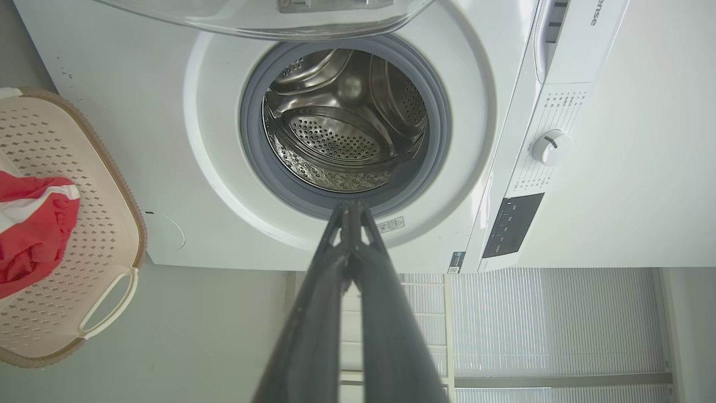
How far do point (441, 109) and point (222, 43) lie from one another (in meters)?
0.34

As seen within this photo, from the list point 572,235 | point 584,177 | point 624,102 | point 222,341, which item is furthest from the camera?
point 222,341

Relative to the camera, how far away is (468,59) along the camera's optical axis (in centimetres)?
38.4

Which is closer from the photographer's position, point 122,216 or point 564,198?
point 122,216

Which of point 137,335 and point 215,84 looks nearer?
point 215,84

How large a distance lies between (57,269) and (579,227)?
96.8cm

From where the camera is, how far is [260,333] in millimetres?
1346

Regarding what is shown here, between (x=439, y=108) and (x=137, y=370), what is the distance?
861mm

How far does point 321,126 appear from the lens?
83.2 cm

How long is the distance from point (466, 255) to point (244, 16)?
574mm

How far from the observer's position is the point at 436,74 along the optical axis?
1.327ft

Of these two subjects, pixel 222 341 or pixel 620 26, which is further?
pixel 222 341

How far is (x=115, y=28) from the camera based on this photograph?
14.36 inches

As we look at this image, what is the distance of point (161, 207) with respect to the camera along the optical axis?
0.54 m

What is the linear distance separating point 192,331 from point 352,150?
735 millimetres

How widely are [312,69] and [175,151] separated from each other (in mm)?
431

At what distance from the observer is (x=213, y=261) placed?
61.3 cm

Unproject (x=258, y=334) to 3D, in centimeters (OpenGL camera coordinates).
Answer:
(-46.3, -68.4, -131.9)

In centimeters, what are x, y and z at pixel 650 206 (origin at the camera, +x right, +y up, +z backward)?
(61.7, -2.9, -54.3)

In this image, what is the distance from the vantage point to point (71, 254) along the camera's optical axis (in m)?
0.44

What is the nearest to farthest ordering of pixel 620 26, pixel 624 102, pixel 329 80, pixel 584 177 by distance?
pixel 620 26, pixel 624 102, pixel 584 177, pixel 329 80

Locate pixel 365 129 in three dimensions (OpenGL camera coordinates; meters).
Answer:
(0.033, 0.191, -0.832)

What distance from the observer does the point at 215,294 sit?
95.2cm
